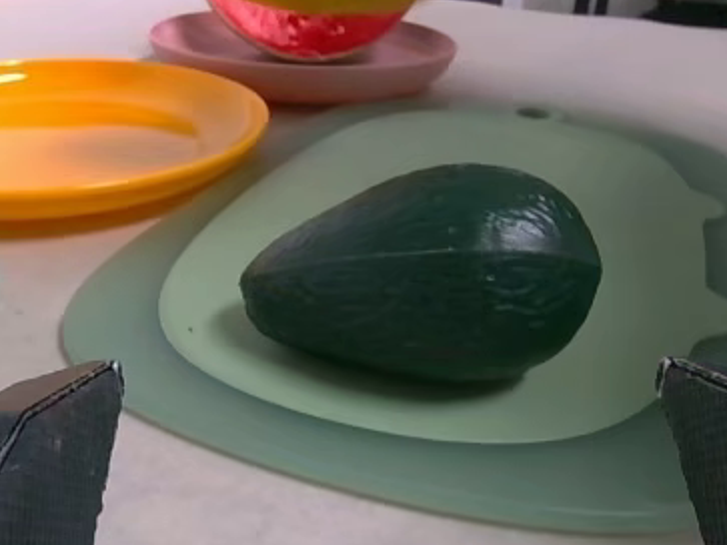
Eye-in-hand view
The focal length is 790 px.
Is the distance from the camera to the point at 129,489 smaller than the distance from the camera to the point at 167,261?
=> yes
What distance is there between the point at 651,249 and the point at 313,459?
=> Best guess: 162 mm.
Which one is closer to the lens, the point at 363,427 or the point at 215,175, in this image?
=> the point at 363,427
